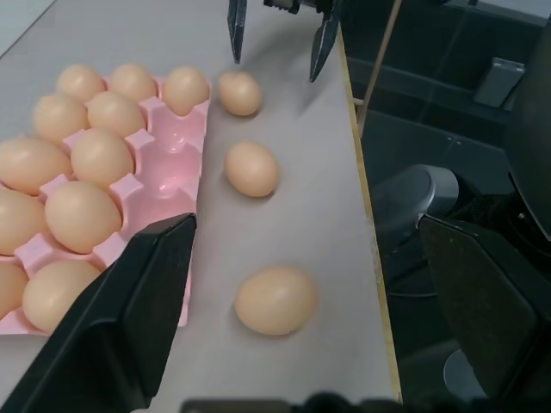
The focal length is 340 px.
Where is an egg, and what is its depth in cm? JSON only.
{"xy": [83, 217], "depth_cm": 19.5}
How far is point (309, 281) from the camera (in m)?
0.197
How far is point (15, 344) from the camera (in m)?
0.193
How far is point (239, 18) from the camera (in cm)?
29.3
